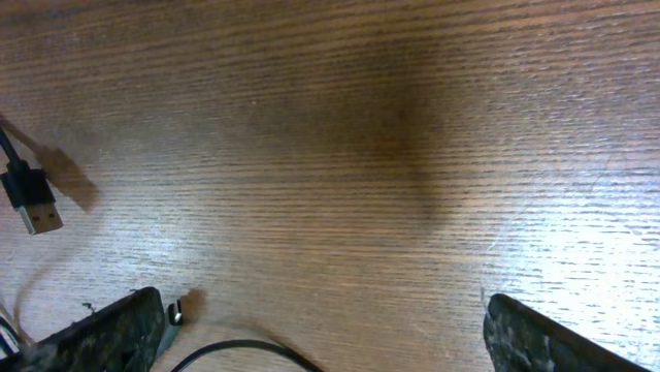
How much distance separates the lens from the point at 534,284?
0.392 feet

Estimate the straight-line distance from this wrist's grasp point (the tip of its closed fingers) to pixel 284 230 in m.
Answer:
0.049

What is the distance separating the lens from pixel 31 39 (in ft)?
0.449

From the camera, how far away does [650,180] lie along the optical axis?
10.0 centimetres

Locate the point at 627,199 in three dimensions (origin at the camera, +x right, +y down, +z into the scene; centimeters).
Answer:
(9.4, 0.5, 10.3)

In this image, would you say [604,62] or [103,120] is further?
[103,120]

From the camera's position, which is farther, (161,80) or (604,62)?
(161,80)

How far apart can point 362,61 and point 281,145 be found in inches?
1.64

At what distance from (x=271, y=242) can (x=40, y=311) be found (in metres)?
0.165

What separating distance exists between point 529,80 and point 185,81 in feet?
0.386

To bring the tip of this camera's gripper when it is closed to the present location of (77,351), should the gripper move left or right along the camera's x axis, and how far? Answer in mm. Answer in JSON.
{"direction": "left", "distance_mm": 47}

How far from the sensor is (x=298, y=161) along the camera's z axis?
0.126 metres

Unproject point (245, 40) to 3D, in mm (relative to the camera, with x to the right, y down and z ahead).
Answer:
(-28, -50, 116)

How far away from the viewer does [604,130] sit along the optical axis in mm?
99

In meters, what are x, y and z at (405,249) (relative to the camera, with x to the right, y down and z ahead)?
(0.030, 0.025, 0.127)

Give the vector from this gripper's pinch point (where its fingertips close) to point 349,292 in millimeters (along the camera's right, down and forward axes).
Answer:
(9, 10, 45)

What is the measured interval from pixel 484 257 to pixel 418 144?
4.8 cm

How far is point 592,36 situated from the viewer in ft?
0.303

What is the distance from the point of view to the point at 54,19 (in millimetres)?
131

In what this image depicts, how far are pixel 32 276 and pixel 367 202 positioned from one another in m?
0.198

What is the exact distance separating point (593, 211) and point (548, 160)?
0.075 ft

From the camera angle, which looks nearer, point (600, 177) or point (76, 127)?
point (600, 177)

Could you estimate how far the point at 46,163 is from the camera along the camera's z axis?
0.157 metres

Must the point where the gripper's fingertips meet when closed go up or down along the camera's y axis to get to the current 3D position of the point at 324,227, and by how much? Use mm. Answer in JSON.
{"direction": "up", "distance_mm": 18}

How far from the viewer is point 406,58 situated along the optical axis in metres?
0.105
